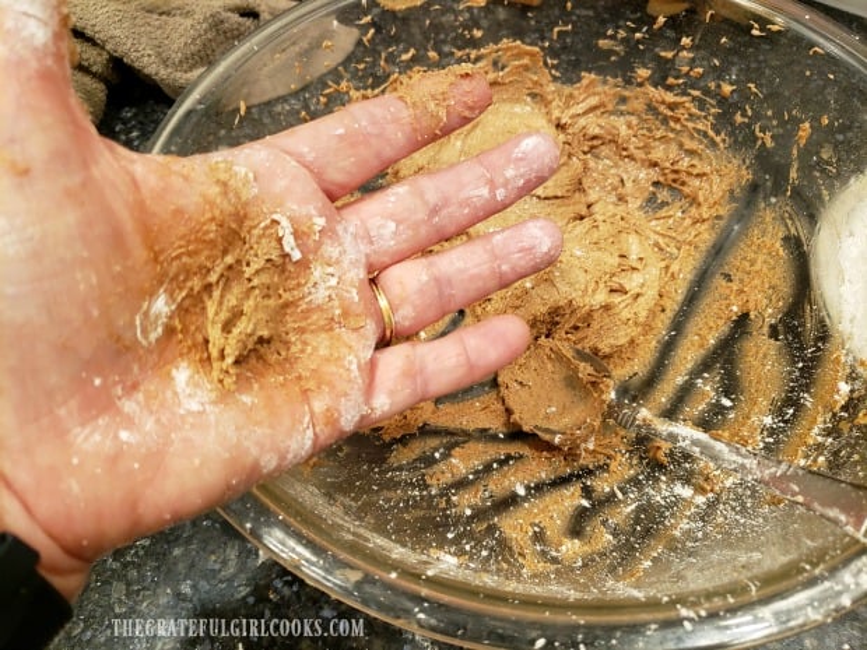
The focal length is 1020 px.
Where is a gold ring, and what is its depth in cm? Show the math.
Position in the image: (385, 315)
Edge pixels: (375, 276), (389, 344)
Size in pixels = √((389 - 375)² + (344 - 276)²) = 69 px
Actual size ≈ 2.0 cm
Depth = focal length · actual size / size in pixels = 1020 · 2.0 / 69 = 29.6 cm
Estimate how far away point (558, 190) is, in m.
0.348
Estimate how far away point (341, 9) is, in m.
0.325
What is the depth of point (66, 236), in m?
0.231
